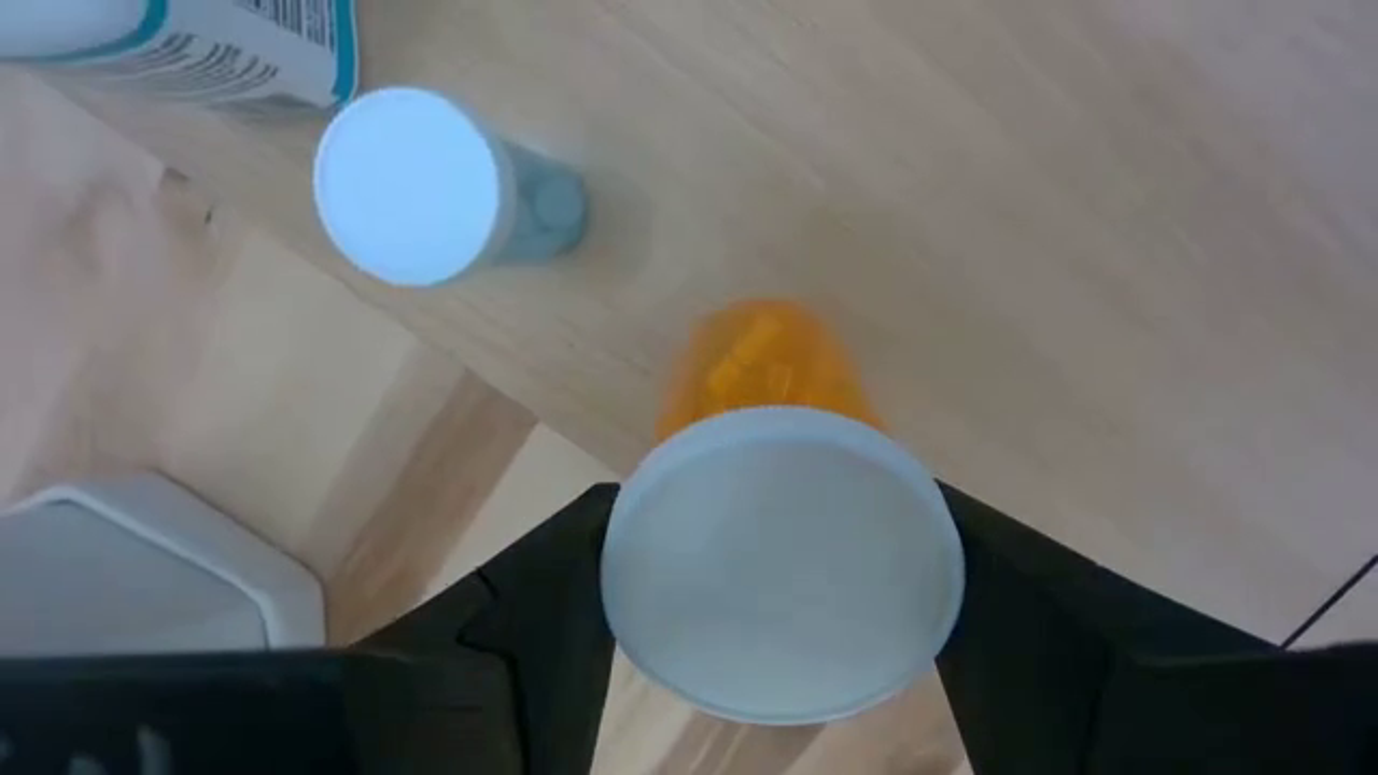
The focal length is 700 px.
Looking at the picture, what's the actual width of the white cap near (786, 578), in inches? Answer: about 1.7 inches
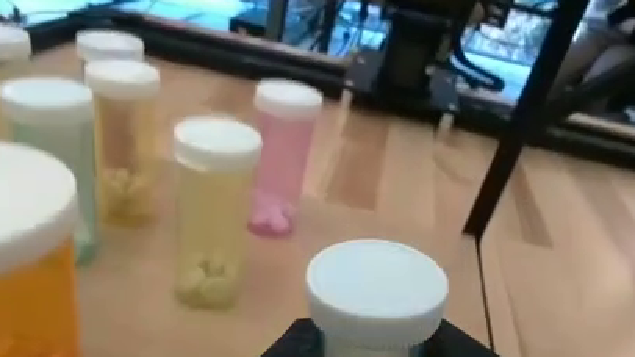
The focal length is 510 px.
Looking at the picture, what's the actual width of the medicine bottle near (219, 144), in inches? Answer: about 0.9 inches
